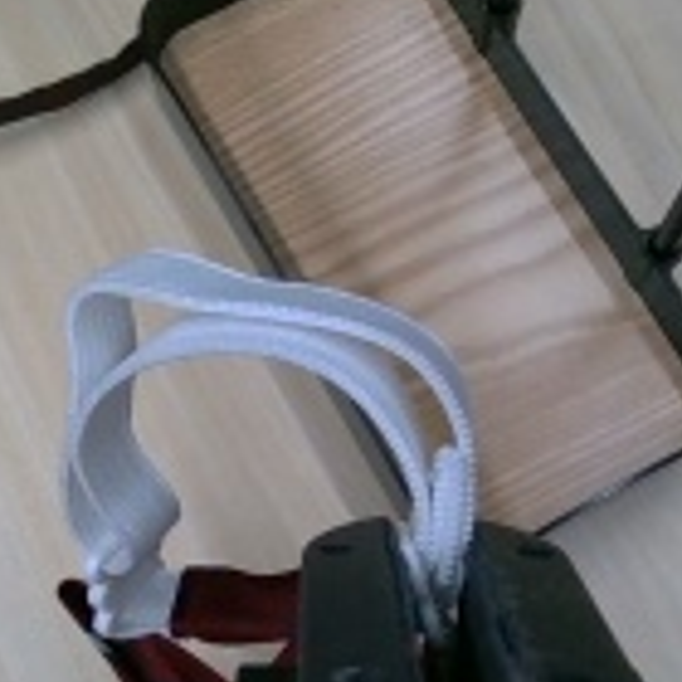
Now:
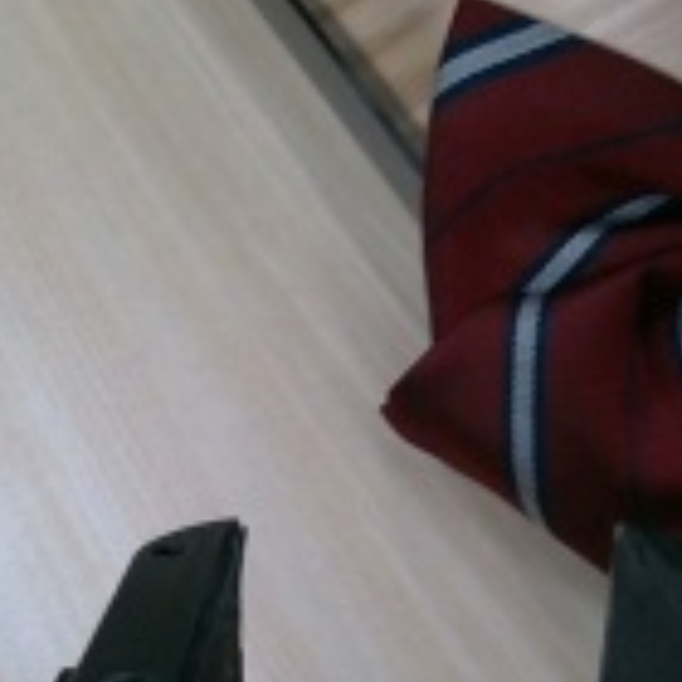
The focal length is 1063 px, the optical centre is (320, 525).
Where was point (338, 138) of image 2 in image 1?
[321, 399]
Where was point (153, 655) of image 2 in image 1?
on the gripper
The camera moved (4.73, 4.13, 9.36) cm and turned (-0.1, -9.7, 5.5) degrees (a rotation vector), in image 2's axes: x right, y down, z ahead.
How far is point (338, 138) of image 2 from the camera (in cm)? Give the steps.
In image 1: (321, 399)
Lens distortion: small
Corrected for the turn = (321, 399) rotated by (0.1, 9.7, -5.5) degrees = (490, 387)
Parallax in y = 387 − 138 = 249 px
Pixels from centre = 387 − 525 = -138 px
Depth = (focal length × move down − pixels from centre × move ahead) / parallax = (1063 × 4.13 − (-138) × 9.36) / 249 = (4390.19 − (-1291.68)) / 249 = 5681.87 / 249 = 22.8 cm
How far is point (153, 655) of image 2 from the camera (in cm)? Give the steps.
In image 1: it moves with the camera, so can't triangulate
Estimated depth ≈ 7.6 cm
